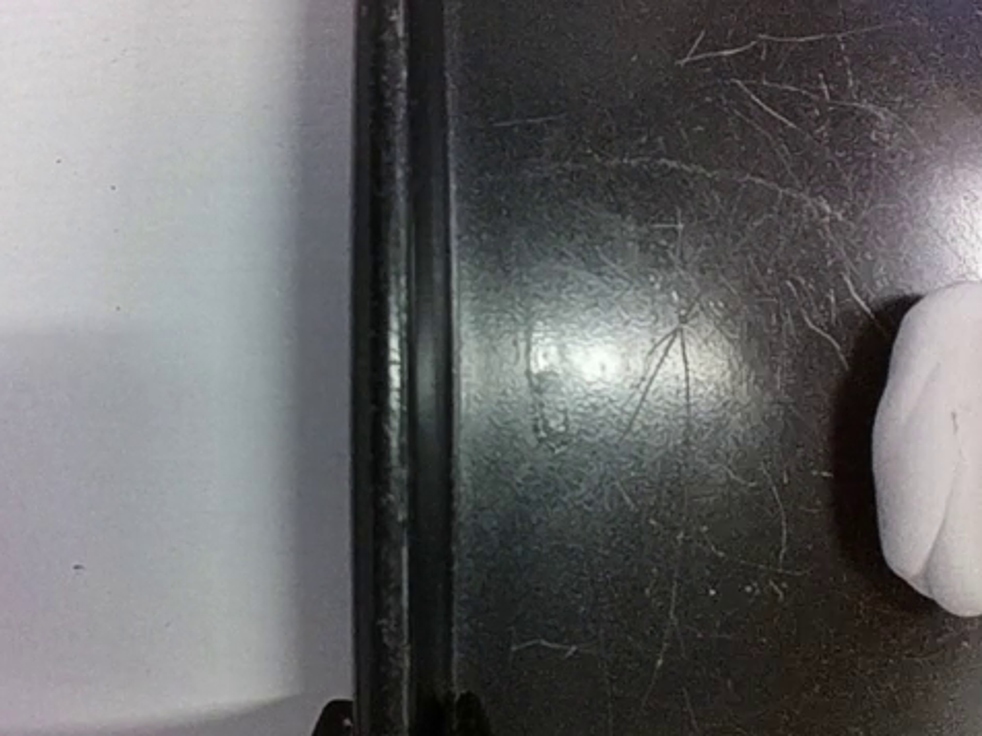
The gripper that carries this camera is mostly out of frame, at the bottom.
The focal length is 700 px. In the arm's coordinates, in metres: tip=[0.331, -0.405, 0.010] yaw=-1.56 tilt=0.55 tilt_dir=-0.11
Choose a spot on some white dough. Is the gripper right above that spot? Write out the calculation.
White dough: at (974, 421)
Going straight down, the gripper lands at: (392, 716)
Offset right in the picture ≈ 0.102 m
Offset up in the picture ≈ 0.043 m
Picture right, in the arm's axes = (cos(yaw), sin(yaw)) = (cos(-1.56), sin(-1.56)) = (0.011, -1.000)
Picture up, in the arm's axes = (-sin(yaw), cos(yaw)) = (1.000, 0.011)
Move = offset right · picture right + offset up · picture up = 0.102 · (0.011, -1.000) + 0.043 · (1.000, 0.011) = (0.044, -0.102) m
Target = tip + move = (0.331, -0.405) + (0.044, -0.102) = (0.375, -0.507) m
Length of the move = √(0.044² + (-0.102)²) = 0.111 m
Lined up (within 0.02 m)? 0.111 ≥ 0.02, so no
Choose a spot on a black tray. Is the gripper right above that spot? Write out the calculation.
Black tray: at (685, 130)
Going straight down, the gripper lands at: (392, 716)
Offset right in the picture ≈ 0.050 m
Offset up in the picture ≈ 0.095 m
Picture right, in the arm's axes = (cos(yaw), sin(yaw)) = (cos(-1.56), sin(-1.56)) = (0.011, -1.000)
Picture up, in the arm's axes = (-sin(yaw), cos(yaw)) = (1.000, 0.011)
Move = offset right · picture right + offset up · picture up = 0.050 · (0.011, -1.000) + 0.095 · (1.000, 0.011) = (0.096, -0.049) m
Target = tip + move = (0.331, -0.405) + (0.096, -0.049) = (0.427, -0.454) m
Length of the move = √(0.096² + (-0.049)²) = 0.108 m
Lined up (within 0.02 m)? 0.108 ≥ 0.02, so no
